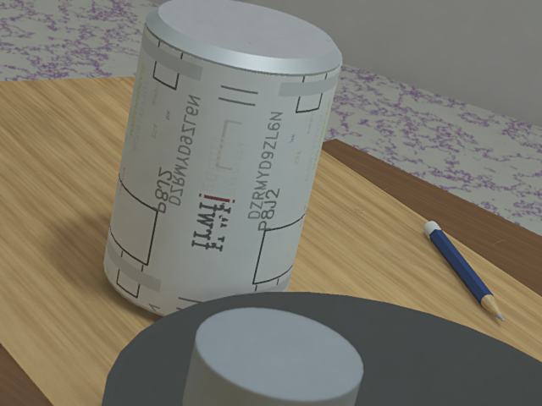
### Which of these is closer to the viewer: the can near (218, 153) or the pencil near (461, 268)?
The can sits closer.

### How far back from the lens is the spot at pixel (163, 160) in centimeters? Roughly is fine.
Looks like 45 centimetres.

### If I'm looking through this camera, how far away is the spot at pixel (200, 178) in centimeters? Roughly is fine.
I'd estimate 45 centimetres.

